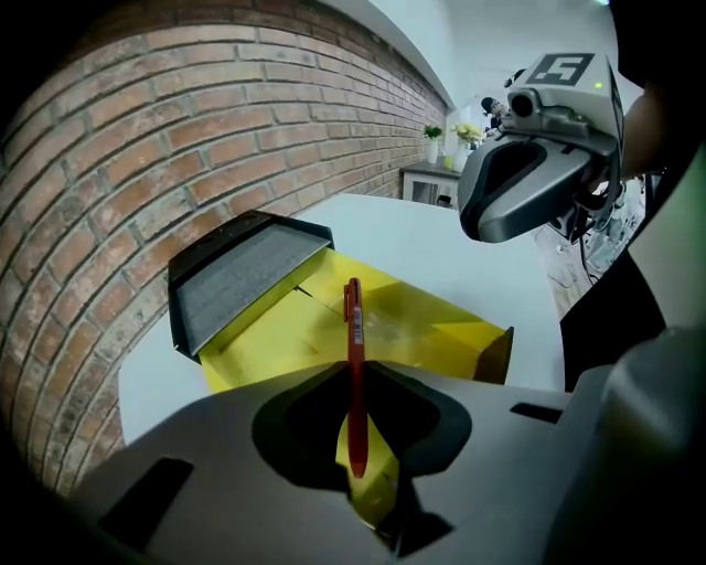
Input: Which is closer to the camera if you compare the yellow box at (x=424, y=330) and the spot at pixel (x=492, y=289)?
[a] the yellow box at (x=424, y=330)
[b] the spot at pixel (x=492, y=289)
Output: a
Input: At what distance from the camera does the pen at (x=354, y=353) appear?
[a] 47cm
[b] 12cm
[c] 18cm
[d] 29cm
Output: b
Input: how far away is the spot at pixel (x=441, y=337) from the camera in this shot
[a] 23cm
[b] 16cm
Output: b
